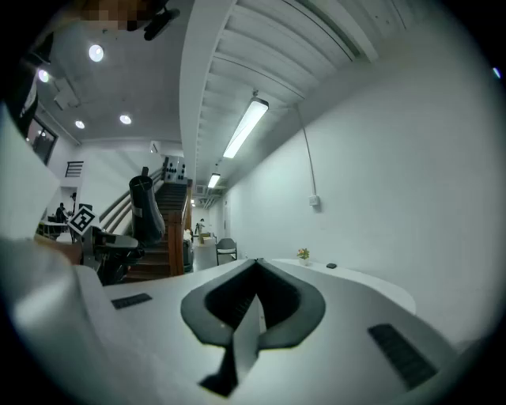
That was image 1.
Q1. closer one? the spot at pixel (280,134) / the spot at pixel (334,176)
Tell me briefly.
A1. The spot at pixel (334,176) is closest.

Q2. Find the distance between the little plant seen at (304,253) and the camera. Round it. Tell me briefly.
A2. About 0.9 m from the camera.

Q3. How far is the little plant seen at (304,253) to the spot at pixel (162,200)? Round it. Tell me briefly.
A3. approx 3.8 m

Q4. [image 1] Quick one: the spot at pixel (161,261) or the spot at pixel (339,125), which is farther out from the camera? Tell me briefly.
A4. The spot at pixel (161,261).

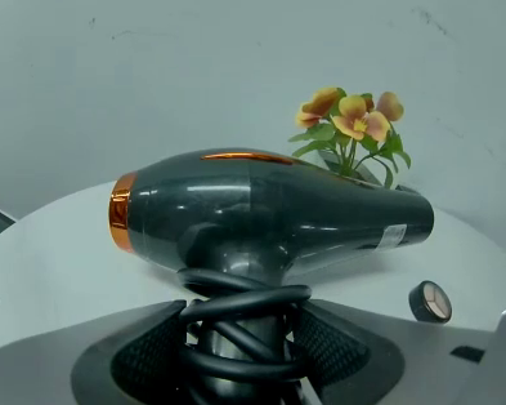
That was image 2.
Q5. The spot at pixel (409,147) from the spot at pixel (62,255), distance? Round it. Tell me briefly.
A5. My estimate is 0.5 m.

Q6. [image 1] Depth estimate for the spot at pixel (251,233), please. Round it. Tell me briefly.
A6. I'd say 2.2 m.

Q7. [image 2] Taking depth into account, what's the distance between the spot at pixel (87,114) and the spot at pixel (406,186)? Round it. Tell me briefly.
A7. Roughly 0.7 m.

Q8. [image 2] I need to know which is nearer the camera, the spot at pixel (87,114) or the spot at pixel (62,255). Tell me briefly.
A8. The spot at pixel (62,255), I think.

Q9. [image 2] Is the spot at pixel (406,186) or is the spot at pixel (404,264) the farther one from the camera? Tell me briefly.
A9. The spot at pixel (406,186) is deeper.

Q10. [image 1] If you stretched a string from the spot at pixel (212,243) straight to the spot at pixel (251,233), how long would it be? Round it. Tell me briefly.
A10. It comes to 2.7 m.

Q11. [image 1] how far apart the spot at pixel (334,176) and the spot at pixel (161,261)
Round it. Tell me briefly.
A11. Just about 2.6 m.

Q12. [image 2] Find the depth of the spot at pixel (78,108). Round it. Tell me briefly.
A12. Roughly 0.3 m.

